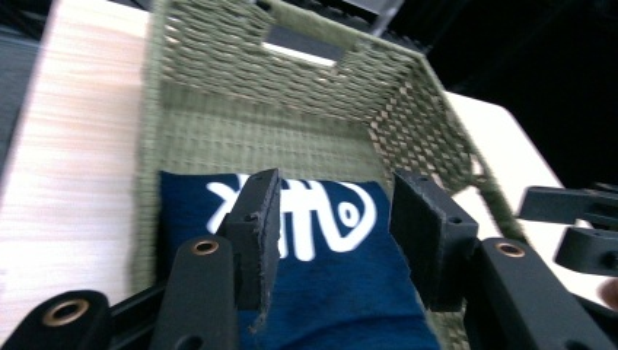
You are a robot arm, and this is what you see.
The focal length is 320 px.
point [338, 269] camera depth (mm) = 225
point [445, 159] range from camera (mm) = 302
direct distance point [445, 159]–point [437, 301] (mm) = 249
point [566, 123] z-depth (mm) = 1274
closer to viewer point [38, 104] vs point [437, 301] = point [437, 301]
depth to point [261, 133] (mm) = 332
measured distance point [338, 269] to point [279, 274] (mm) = 45
